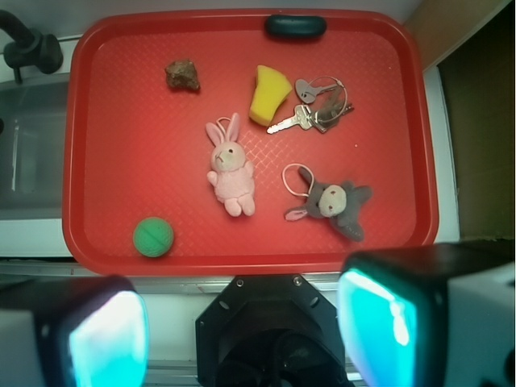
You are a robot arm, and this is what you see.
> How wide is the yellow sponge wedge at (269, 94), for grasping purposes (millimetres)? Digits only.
33
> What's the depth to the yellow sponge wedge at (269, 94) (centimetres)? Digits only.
27.8
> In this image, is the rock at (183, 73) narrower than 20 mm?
nope
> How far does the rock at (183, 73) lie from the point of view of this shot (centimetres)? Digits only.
28.2
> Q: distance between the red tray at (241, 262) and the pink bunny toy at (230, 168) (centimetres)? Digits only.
9.6
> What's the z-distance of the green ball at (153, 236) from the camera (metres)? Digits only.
0.261
